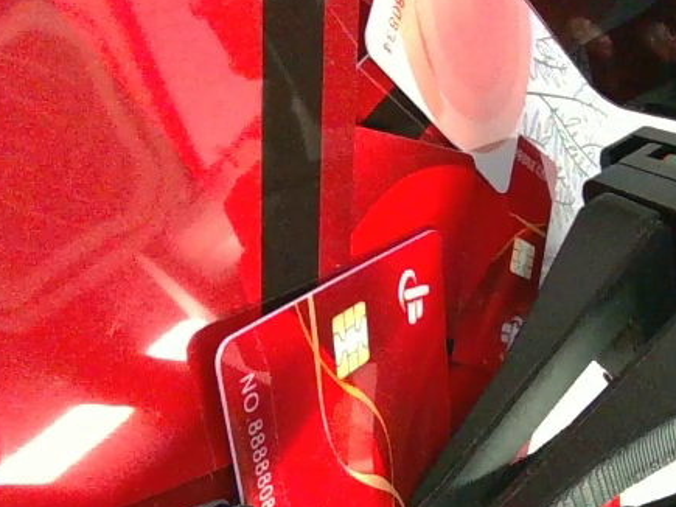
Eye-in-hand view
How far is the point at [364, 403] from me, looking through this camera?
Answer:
11.6 cm
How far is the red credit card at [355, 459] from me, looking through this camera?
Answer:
11.5 cm
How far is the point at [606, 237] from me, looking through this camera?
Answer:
13.1 cm
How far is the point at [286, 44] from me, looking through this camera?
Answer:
10.1 cm
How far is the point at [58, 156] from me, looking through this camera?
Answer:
7.8 cm
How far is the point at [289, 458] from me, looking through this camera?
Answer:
10.4 cm
